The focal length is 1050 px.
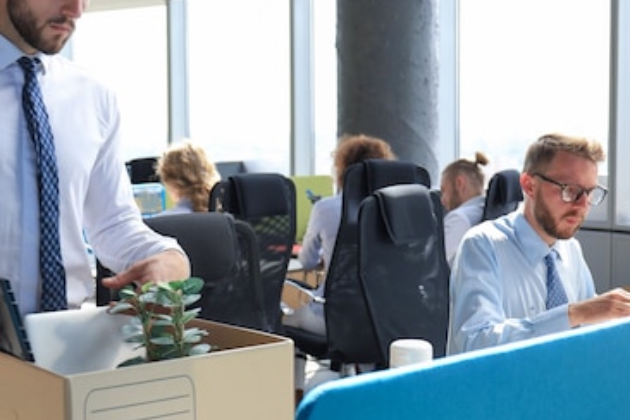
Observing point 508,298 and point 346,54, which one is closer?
point 508,298

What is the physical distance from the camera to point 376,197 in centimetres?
415

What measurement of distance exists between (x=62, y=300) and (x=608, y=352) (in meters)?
1.01

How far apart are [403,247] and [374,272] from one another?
174mm

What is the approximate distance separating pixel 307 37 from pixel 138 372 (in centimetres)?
795

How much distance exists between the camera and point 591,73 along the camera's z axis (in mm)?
6939

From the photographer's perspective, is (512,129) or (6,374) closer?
(6,374)

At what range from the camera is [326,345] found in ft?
15.7

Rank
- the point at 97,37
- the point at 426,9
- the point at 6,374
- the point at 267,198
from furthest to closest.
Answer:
the point at 97,37 > the point at 426,9 > the point at 267,198 > the point at 6,374

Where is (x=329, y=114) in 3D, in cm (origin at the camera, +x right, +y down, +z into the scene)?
(12, -82, 902)

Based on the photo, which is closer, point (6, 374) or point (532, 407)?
point (532, 407)

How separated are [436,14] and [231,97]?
319 centimetres

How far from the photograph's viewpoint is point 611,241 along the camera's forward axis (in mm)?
6772

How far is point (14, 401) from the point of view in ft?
4.36

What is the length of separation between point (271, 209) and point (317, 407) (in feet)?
13.0

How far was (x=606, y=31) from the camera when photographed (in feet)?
22.3

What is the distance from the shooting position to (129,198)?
6.70 feet

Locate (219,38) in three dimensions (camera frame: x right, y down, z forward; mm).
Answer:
(-894, -1603, 9795)

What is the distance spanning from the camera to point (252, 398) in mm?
1408

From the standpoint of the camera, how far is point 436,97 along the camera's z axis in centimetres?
698

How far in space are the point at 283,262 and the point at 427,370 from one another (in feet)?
12.8

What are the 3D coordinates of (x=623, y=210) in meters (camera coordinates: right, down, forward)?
(1.95, 0.01, 6.81)

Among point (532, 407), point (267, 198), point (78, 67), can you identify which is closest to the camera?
point (532, 407)
